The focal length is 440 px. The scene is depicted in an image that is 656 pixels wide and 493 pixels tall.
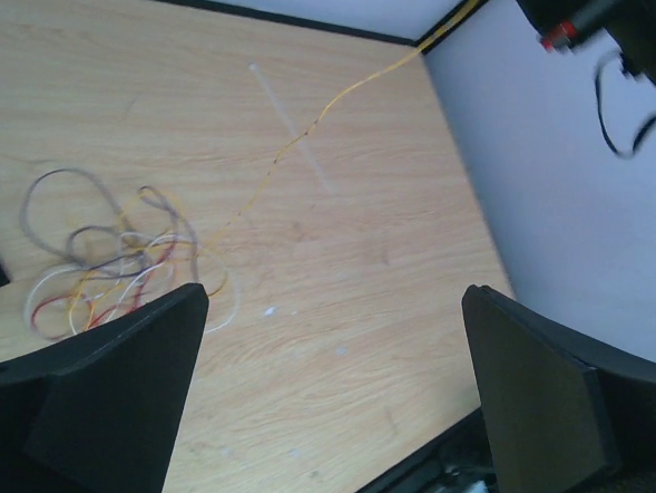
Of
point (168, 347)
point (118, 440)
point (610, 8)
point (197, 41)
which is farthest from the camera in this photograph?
point (197, 41)

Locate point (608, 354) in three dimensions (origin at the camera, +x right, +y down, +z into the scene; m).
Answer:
(0.054, 0.021, 0.083)

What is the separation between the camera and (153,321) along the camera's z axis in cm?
10.8

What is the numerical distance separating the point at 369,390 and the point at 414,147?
0.459 m

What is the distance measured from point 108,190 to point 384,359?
1.396 ft

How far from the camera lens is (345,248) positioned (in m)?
0.657

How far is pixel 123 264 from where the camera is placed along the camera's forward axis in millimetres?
474

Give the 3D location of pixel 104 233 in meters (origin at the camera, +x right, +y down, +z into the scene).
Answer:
(-0.244, -0.014, 0.473)

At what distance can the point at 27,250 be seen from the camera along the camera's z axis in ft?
1.404

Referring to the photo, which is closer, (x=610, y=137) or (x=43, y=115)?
(x=43, y=115)

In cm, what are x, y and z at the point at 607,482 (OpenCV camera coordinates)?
(4.7, 3.9, 7.2)

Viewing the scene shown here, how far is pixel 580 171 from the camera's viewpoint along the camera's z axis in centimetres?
78.9

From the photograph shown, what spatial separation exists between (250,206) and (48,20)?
31.8 cm

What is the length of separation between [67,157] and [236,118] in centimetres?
22.7

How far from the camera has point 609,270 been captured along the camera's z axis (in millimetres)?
779

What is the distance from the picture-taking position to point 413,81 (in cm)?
88.8

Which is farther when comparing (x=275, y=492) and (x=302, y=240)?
(x=302, y=240)

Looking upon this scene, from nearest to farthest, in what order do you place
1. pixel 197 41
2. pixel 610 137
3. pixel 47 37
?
pixel 47 37 → pixel 197 41 → pixel 610 137

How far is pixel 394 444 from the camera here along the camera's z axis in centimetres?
59.8

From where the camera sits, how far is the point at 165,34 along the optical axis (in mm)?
592

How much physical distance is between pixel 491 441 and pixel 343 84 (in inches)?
28.69

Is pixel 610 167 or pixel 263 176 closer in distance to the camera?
pixel 263 176

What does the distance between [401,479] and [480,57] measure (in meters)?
0.809
